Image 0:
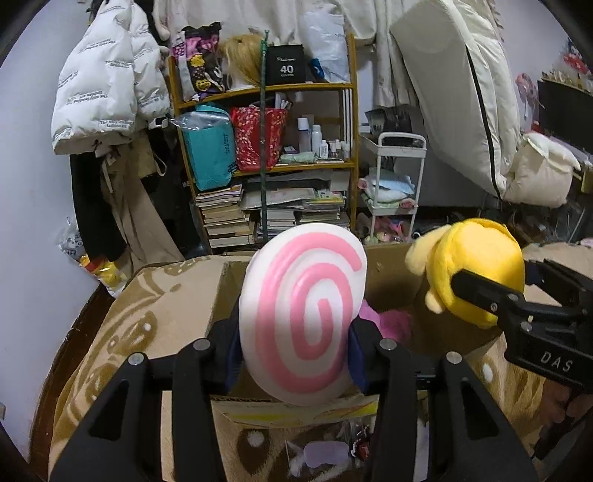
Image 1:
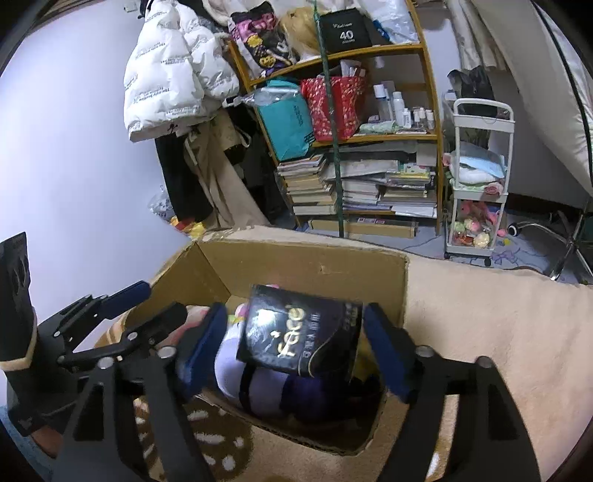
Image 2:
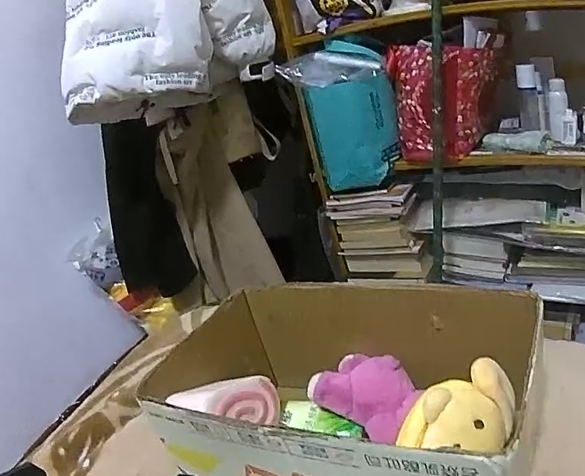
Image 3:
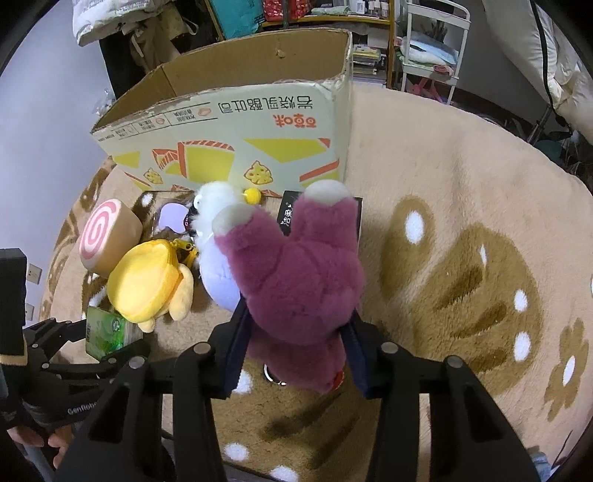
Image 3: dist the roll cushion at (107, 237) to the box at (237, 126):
6.5 inches
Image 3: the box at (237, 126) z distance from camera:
5.1 inches
